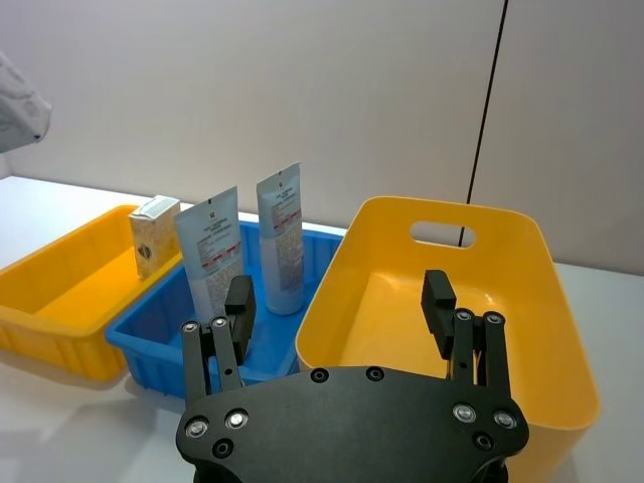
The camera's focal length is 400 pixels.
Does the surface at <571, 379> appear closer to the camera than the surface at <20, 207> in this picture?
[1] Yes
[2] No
[1]

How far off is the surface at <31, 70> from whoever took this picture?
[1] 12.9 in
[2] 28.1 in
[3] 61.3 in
[2]

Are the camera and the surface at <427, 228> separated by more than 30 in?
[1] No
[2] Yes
[1]

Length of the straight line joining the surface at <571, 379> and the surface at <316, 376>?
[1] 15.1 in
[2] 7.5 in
[2]

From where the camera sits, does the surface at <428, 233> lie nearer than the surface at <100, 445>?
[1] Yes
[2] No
[2]

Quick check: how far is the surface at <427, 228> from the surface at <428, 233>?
0.4 in

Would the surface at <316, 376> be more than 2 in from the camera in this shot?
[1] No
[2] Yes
[2]

